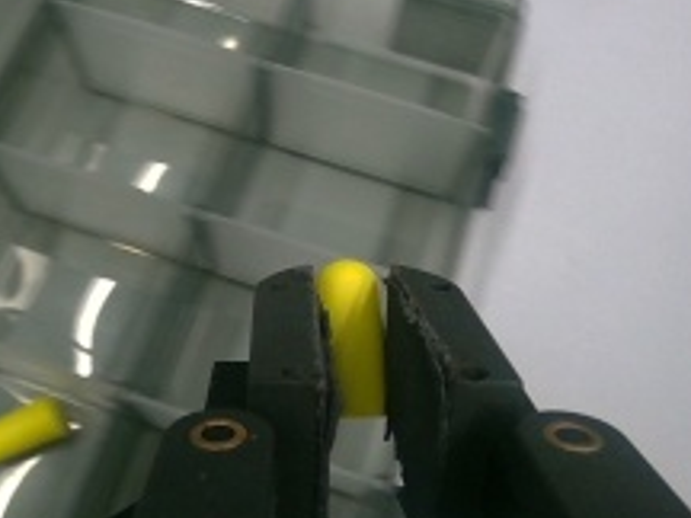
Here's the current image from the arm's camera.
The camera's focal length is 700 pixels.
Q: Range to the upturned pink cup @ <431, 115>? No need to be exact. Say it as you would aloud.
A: No upturned pink cup visible.
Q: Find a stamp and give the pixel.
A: Not in the image.
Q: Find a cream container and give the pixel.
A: Cream container not visible.
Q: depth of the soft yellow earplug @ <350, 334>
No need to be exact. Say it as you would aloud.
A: Ten centimetres.
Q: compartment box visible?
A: Yes.
